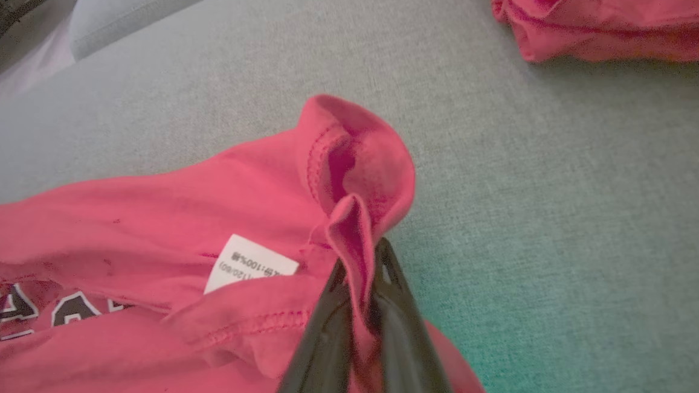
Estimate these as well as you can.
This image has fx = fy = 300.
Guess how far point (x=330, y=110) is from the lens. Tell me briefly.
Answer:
Point (x=330, y=110) sits about 10 cm away.
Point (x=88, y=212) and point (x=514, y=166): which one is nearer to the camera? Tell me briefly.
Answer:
Point (x=514, y=166), by the look of it.
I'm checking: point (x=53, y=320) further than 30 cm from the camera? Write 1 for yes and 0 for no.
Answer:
0
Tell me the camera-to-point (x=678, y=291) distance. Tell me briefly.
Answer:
Roughly 10 cm.
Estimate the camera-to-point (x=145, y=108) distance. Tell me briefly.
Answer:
It's roughly 24 cm from the lens.
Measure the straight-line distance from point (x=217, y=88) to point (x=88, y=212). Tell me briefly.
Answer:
Roughly 11 cm.
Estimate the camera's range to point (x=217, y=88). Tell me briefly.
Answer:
About 22 cm.
